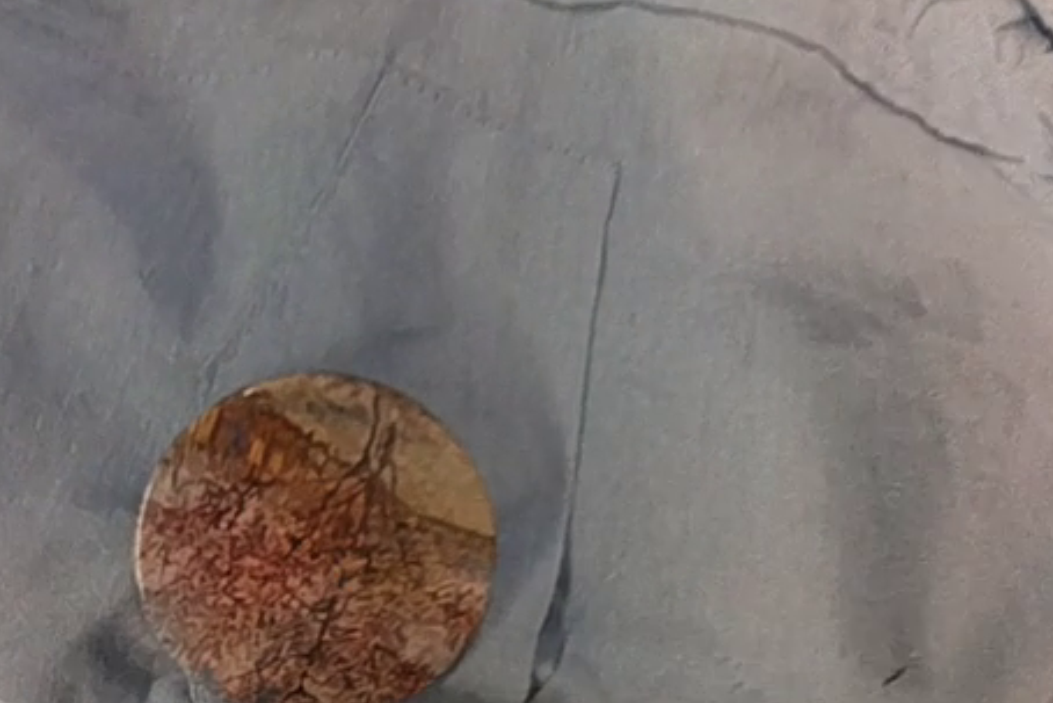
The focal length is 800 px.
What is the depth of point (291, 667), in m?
0.091
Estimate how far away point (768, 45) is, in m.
0.132
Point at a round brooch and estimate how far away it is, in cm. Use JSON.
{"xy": [318, 546], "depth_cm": 9.1}
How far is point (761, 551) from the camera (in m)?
0.114
